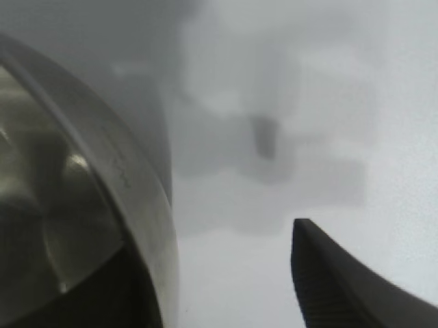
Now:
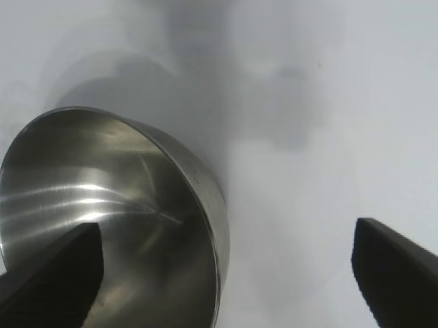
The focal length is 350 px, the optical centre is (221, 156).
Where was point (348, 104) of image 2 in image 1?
[205, 20]
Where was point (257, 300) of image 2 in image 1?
out of view
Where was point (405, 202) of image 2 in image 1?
[293, 173]
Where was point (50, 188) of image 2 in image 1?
out of view
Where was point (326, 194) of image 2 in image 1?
[181, 168]
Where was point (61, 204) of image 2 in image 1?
out of view
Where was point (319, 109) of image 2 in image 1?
[162, 30]
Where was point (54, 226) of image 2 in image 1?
out of view
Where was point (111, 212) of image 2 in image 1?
out of view
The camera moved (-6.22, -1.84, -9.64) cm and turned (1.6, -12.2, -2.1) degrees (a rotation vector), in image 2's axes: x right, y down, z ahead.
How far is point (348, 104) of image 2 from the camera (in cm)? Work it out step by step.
Match in image 1: (205, 20)
Lens distortion: small
With the camera's turn undone = (205, 20) rotated by (-1.6, 12.2, 2.1) degrees = (285, 30)
Disparity in y = 30 - 104 = -74 px
Pixels from centre = 30 - 156 = -126 px
Depth = (focal length * move down - pixels from centre * move ahead) / disparity = (350 * (-1.84) - (-126) * (-9.64)) / (-74) = (-644 - 1214.64) / (-74) = -1858.64 / (-74) = 25.1 cm
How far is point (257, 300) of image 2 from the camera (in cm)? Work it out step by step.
Match in image 1: out of view, so can't triangulate
Depth ~ 28.9 cm
